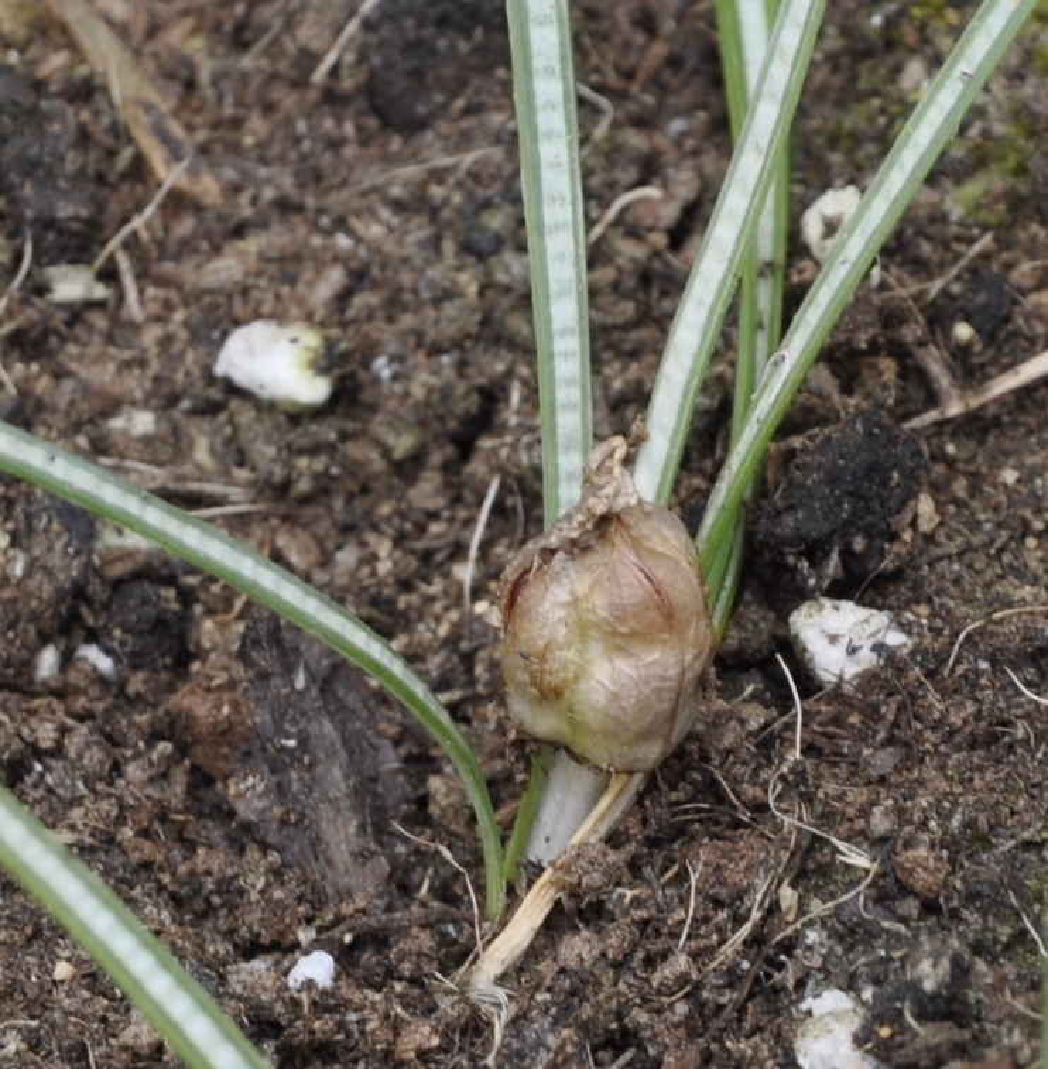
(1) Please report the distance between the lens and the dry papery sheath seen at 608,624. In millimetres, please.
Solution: 86
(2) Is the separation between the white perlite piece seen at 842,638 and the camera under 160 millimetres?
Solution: Yes
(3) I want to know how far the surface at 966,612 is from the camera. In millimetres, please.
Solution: 99
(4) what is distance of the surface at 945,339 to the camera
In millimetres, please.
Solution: 111
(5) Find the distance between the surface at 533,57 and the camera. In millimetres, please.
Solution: 92
